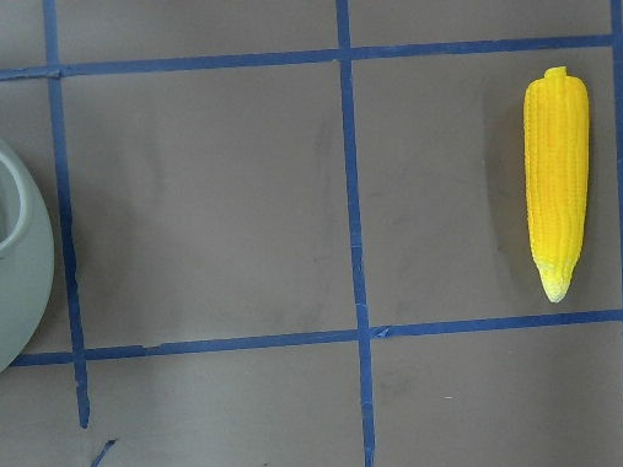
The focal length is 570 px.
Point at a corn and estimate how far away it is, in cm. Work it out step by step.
Location: (556, 98)
Endpoints: (556, 68), (556, 302)
Size in the image = 302 - 68 = 234 px
Actual size ≈ 18.8 cm
Distance = focal length · actual size / size in the image = 570 · 18.8 / 234 = 45.8 cm
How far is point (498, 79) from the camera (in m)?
0.48
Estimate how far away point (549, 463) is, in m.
0.51
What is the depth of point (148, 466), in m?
0.50
